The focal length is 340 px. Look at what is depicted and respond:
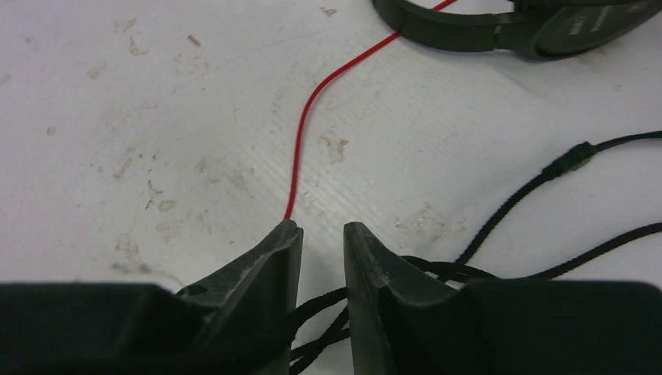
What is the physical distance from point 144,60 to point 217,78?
0.06 m

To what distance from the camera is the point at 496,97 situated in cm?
19.8

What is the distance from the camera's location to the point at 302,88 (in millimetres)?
211

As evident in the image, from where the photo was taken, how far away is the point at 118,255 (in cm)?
19.5

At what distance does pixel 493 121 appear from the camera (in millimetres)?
195

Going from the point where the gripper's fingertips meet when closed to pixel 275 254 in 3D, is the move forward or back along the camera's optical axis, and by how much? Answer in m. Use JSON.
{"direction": "back", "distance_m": 0.048}

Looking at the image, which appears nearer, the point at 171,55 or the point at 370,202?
the point at 370,202

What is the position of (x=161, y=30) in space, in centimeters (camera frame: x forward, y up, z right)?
(23.1, 10.7, -11.5)

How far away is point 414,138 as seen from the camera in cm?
19.7

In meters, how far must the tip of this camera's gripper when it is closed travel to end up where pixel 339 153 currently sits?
0.06

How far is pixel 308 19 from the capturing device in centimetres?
22.2

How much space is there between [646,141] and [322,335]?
0.675 feet

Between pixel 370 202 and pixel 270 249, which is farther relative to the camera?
pixel 370 202

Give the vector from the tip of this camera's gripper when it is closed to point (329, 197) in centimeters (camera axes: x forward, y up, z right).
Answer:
(4.3, 1.2, 0.4)

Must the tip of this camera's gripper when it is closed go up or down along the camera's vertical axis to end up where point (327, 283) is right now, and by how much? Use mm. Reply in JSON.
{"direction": "down", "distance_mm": 34}

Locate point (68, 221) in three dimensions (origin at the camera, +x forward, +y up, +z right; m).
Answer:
(0.203, -0.021, -0.158)

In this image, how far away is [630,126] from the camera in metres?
0.19

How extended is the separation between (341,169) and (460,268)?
0.08 m

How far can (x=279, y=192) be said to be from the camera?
196mm

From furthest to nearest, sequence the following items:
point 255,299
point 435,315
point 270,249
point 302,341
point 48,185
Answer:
point 48,185 → point 302,341 → point 270,249 → point 255,299 → point 435,315

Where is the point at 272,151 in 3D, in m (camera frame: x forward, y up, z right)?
(0.202, 0.021, -0.034)

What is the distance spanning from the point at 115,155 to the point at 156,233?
5.9 cm

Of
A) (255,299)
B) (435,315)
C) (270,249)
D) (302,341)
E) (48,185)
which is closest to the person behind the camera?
(435,315)

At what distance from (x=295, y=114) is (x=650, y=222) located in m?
0.20

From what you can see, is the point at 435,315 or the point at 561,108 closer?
the point at 435,315

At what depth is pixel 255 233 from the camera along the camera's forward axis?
0.628ft

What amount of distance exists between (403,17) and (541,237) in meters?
0.14
